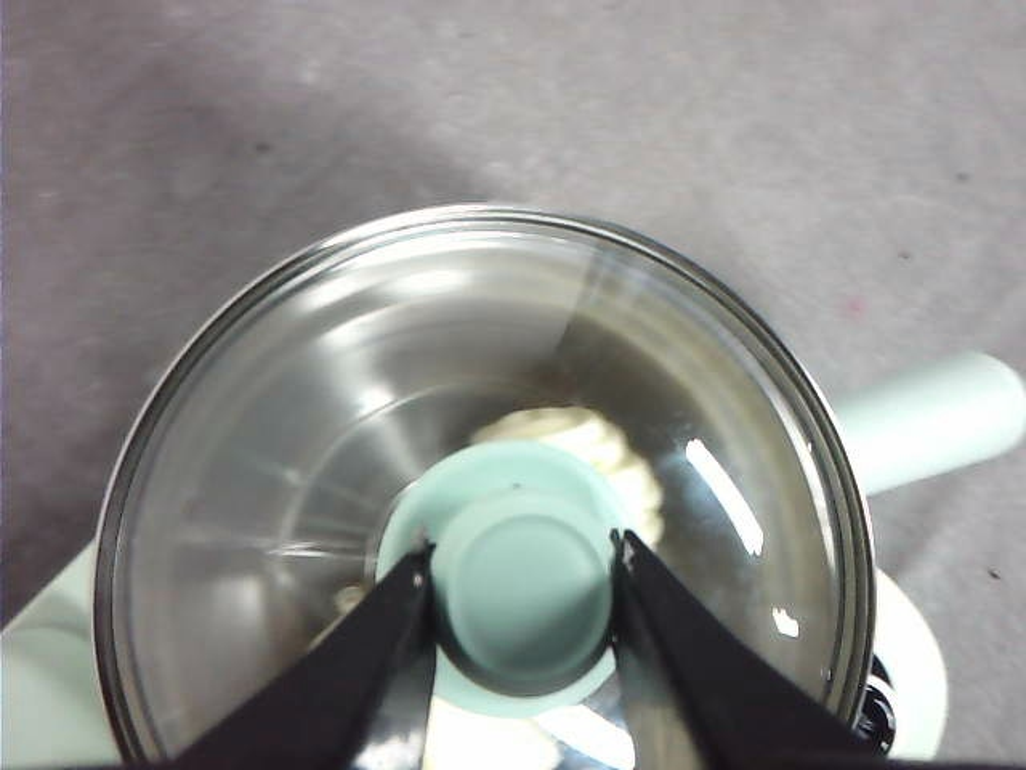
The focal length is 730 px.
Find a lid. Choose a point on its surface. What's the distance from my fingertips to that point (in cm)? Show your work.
Where the fingertips would meet: pixel (530, 560), depth ≈ 12.3 cm
Lid: pixel (425, 336), depth ≈ 17.1 cm
Ahead = object depth − fingertip depth = 17.1 − 12.3 = 4.8 cm
Right of the fingertips ≈ -2.4 cm
Down from the fingertips ≈ -4.1 cm
Total distance = √(ahead² + right² + down²) = √(4.8² + (-2.4)² + (-4.1)²) = 6.8 cm
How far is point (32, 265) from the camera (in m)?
0.293
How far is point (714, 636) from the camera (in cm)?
8.7
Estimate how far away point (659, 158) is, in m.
0.337
